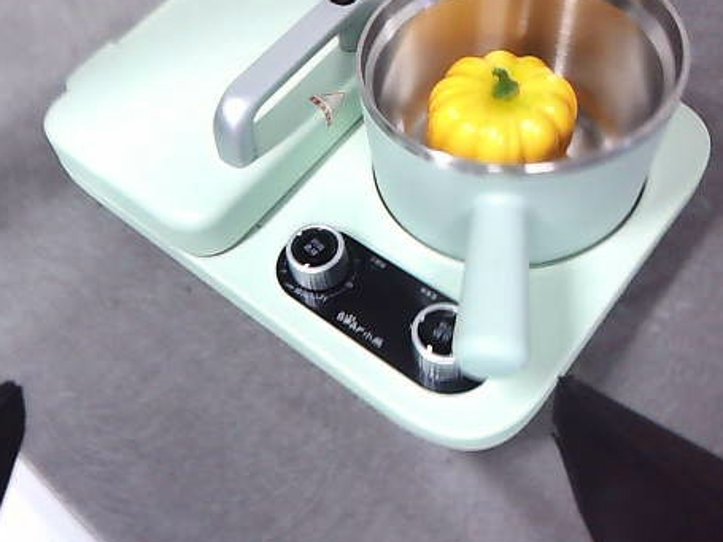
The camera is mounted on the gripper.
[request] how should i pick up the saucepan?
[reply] grip it by the long handle and keep it level so nothing inside tips out.
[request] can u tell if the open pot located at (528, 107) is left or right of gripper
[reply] right
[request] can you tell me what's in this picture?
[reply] a mint green countertop cooker with two dials sits on a grey surface, with a lidded section on one side and a saucepan holding a yellow pumpkin-shaped item on the other.
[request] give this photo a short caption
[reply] mint green cooker on a grey surface
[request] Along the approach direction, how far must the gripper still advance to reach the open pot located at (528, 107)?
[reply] approx. 26.8cm
